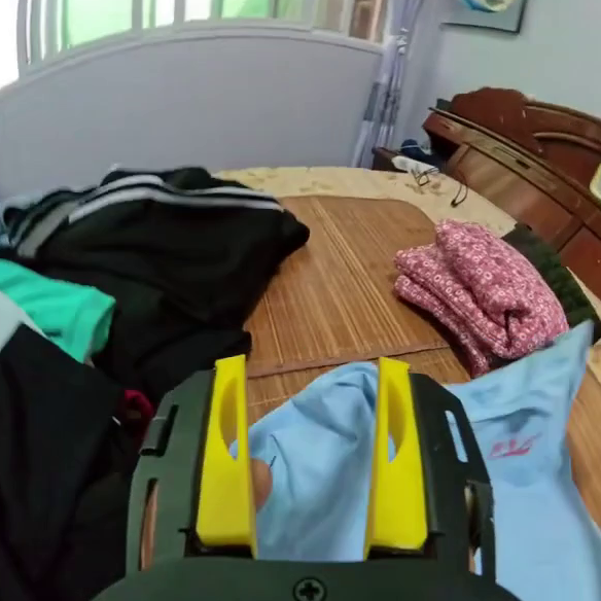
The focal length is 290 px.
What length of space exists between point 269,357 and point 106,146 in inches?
62.27

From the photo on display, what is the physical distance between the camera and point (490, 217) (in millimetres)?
909

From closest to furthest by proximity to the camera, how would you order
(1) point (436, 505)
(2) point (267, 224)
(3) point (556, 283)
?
(1) point (436, 505) < (2) point (267, 224) < (3) point (556, 283)

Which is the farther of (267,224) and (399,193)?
(399,193)

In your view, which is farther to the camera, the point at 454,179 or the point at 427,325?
the point at 454,179

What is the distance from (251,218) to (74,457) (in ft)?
1.273

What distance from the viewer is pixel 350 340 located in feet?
1.502

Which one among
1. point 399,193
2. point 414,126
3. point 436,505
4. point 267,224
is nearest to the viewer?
point 436,505

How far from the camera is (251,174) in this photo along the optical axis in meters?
0.965

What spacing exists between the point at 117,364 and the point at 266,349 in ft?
0.718

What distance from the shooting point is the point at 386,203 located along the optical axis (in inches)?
35.72

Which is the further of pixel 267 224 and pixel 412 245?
pixel 412 245

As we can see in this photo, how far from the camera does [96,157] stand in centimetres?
125.5

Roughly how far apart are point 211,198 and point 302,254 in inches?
10.70

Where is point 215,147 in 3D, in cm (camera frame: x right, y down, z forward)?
(-46.1, -86.2, 149.4)

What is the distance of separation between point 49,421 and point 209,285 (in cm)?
26.4

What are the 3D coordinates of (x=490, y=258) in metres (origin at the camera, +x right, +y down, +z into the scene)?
(0.301, -0.081, 0.412)

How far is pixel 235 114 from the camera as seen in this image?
142.0cm

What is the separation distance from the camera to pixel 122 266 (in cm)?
30.7

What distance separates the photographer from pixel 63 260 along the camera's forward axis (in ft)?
0.875

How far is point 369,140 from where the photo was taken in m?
1.707

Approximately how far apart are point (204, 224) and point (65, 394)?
28.5cm

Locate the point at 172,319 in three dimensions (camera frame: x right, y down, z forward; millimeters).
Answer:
(-153, 18, 330)
